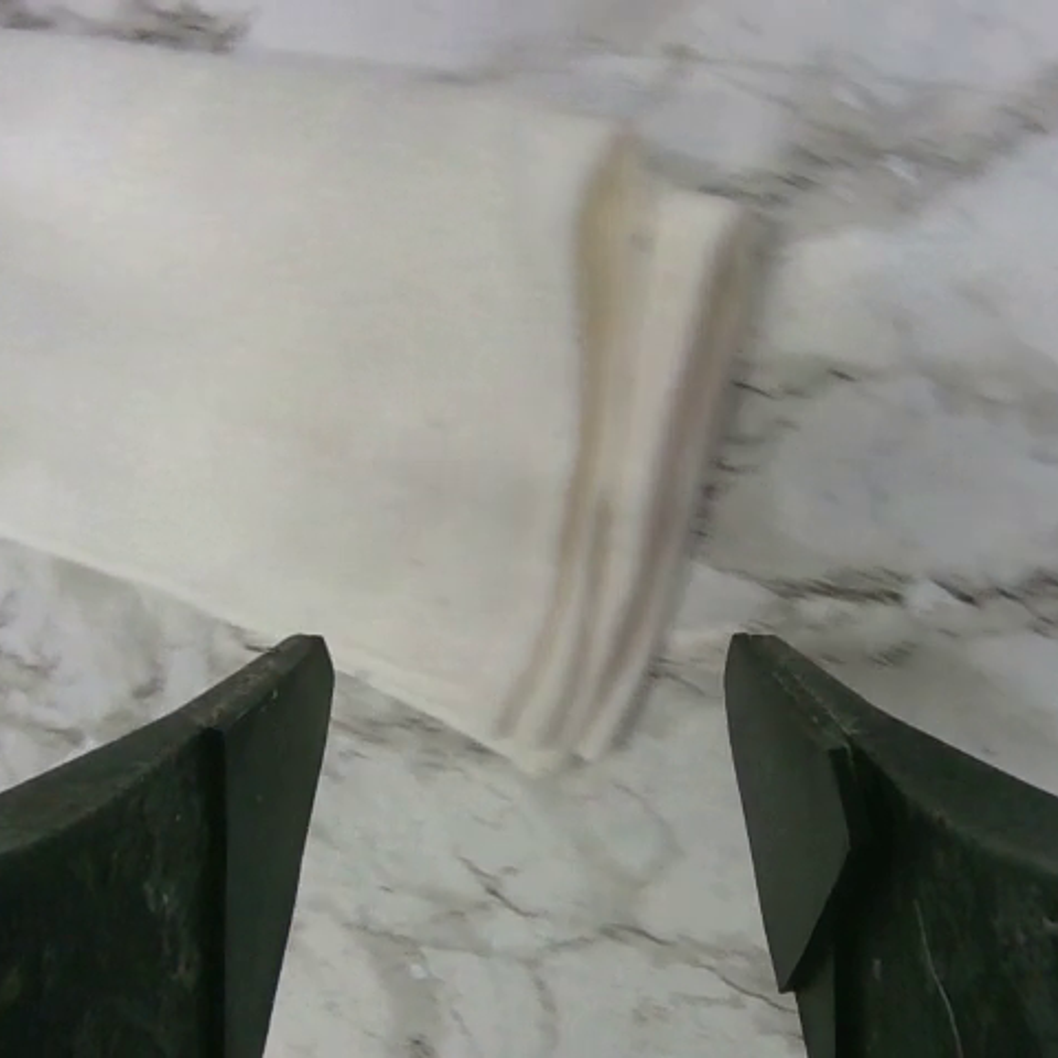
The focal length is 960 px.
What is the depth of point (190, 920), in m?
0.092
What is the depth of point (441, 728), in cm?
27.6
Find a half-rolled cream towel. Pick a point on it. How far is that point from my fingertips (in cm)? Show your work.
Where the fingertips would meet: at (529, 653), depth ≈ 14.9 cm
Half-rolled cream towel: at (309, 309), depth ≈ 25.7 cm
Ahead = object depth − fingertip depth = 25.7 − 14.9 = 10.8 cm
Right of the fingertips ≈ -6.4 cm
Down from the fingertips ≈ -7.9 cm
Distance = √(ahead² + right² + down²) = √(10.8² + (-6.4)² + (-7.9)²) = 14.8 cm
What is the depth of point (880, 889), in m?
0.081
